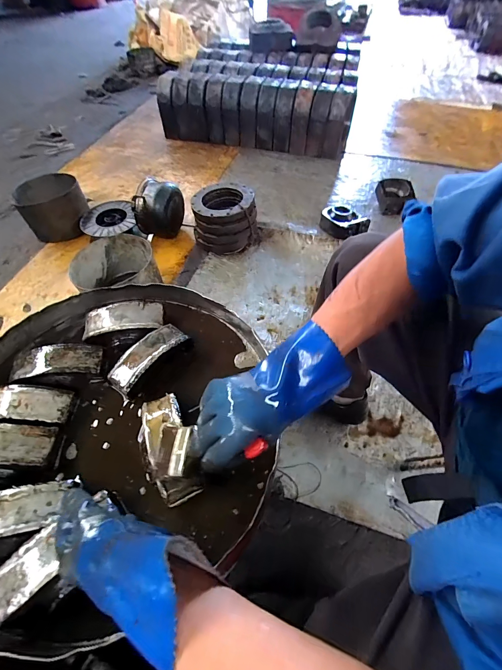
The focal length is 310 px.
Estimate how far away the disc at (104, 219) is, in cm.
132.6
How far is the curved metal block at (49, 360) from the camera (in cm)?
57.2
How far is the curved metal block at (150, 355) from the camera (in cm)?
58.2
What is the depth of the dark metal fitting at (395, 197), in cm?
149.0
